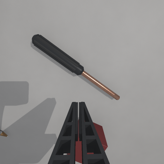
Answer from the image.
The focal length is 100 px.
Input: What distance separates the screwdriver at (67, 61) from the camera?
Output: 5.3 inches
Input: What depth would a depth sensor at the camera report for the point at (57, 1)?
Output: 5.1 inches
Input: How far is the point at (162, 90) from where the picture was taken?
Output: 6.3 inches
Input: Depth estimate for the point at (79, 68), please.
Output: 5.4 inches
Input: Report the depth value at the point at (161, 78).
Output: 6.1 inches
